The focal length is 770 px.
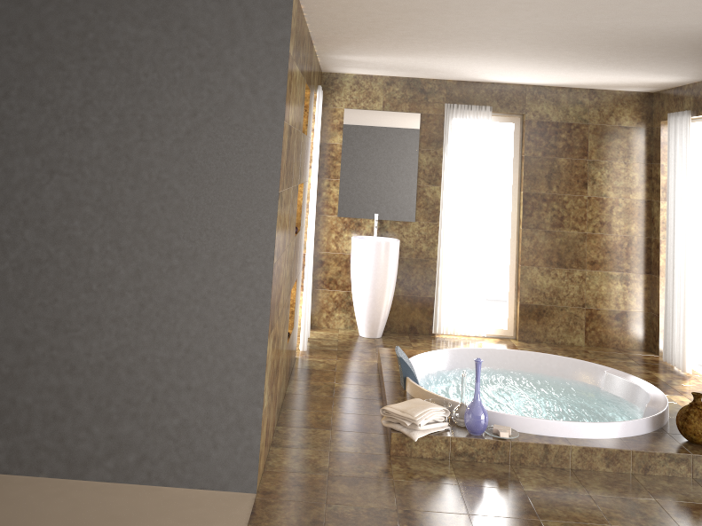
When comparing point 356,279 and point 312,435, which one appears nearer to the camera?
point 312,435

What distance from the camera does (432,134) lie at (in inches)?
301

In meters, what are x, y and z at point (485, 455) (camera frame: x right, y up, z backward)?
(0.75, -1.03, -4.70)

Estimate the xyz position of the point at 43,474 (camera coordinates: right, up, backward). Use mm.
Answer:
(-1489, -984, -4075)

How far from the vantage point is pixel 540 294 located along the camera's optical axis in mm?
7842

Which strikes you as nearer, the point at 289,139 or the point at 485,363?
the point at 289,139

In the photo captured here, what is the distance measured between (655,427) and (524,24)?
2553mm

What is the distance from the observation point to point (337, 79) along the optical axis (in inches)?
298

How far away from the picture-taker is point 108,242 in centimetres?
394

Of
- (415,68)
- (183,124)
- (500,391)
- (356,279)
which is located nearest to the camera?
(183,124)

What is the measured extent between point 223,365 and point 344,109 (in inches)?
163

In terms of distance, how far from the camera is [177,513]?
12.6 feet

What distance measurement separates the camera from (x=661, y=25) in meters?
4.26

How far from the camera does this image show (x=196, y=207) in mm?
3918

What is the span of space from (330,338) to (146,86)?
4.01m

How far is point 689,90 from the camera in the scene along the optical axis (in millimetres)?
6777

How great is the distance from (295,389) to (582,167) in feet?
12.3

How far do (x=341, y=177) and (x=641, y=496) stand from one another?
13.6 ft

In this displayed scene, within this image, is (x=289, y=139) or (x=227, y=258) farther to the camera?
(x=289, y=139)

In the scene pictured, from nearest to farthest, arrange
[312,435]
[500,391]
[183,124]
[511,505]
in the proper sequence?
[183,124], [511,505], [312,435], [500,391]

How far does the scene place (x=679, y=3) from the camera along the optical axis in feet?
12.1

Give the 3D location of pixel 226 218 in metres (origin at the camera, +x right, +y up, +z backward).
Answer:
(-0.62, 0.22, -3.92)

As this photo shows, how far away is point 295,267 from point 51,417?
2055 mm
